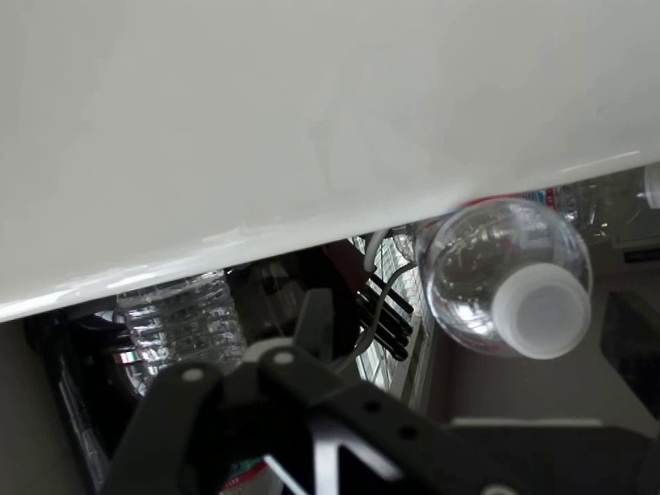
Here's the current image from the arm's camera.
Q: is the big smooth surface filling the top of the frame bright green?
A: no, it's white/light grey
Q: Let me know whether the white cap near (541, 311) is farther from the camera than 32 cm. Write 1 for yes and 0 for no.
A: 0
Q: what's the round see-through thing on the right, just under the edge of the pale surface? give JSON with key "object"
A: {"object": "clear plastic bottle"}
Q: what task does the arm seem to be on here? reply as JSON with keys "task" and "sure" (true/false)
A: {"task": "possibly picking up or handling plastic bottles", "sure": false}
